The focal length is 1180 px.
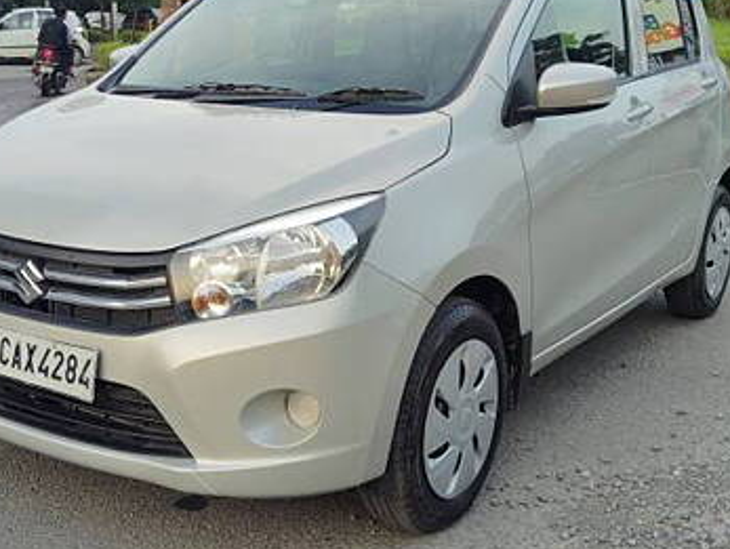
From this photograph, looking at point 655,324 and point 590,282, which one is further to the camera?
point 655,324

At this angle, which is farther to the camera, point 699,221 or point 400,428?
point 699,221

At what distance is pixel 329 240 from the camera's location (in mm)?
2946

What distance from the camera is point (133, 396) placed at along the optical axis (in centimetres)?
296

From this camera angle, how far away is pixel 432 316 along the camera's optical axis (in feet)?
10.4

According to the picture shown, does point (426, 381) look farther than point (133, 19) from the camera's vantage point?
No

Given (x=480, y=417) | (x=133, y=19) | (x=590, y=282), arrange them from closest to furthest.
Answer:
(x=480, y=417) < (x=590, y=282) < (x=133, y=19)

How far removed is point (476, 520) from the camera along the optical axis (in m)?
3.52

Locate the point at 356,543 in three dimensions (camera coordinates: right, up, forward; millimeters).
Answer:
(-25, -754, 3346)

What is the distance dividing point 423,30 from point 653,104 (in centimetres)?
117

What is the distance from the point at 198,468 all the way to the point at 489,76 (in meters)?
1.54

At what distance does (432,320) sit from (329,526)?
71cm

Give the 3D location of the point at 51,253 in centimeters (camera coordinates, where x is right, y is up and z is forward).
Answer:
(-80, 5, 299)

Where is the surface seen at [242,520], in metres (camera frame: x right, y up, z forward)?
(-0.36, -0.71, 3.45)

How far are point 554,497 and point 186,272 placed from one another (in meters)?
1.47

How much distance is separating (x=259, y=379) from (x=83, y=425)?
1.73ft

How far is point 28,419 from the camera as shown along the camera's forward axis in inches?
124

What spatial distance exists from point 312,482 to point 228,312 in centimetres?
49

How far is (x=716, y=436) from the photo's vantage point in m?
4.23

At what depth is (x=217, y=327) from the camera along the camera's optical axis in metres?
2.87

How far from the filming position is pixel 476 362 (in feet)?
11.2

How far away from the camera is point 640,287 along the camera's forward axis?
463 centimetres

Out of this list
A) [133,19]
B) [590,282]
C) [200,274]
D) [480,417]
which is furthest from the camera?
[133,19]
